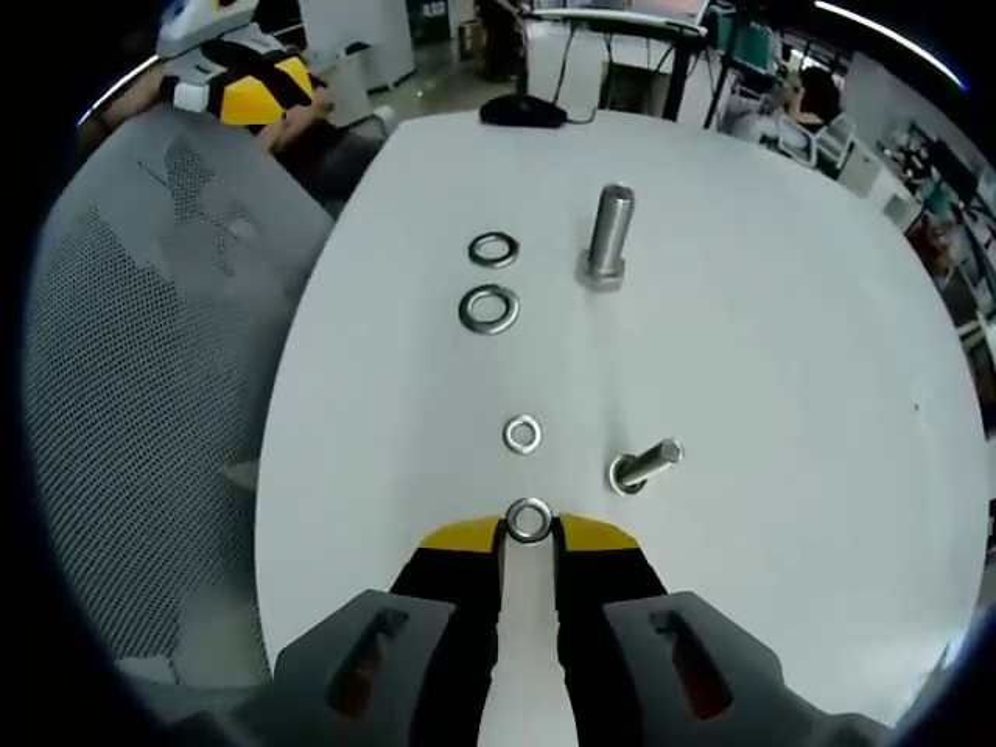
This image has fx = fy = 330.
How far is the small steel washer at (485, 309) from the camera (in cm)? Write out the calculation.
True size ~ 3.6 cm
Endpoints: (459, 309), (519, 309)
Apparent size = 519 - 459 = 60 px
Distance from the camera = focal length * true size / apparent size = 330 * 3.6 / 60 = 19.8 cm
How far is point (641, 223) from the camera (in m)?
0.23
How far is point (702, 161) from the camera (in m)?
0.30
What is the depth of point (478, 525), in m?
0.10
